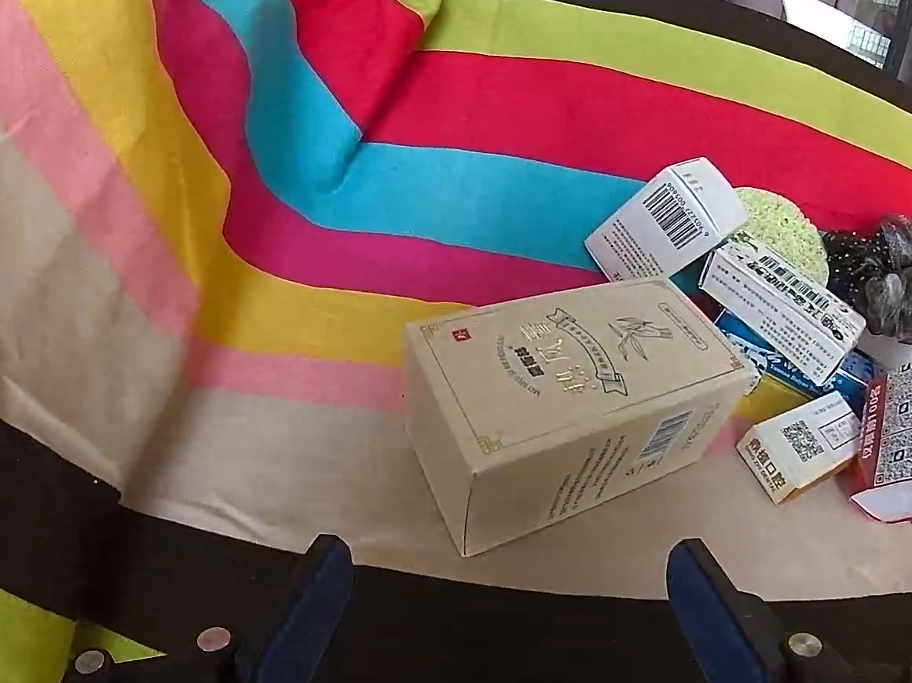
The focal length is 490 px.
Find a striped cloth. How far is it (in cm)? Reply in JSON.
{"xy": [181, 191], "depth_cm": 12.8}
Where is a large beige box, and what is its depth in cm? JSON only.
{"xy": [543, 407], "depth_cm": 11.3}
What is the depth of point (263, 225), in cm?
20.4
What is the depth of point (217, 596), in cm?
11.8
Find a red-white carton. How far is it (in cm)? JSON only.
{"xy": [901, 474], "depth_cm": 13.5}
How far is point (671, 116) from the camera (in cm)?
22.6
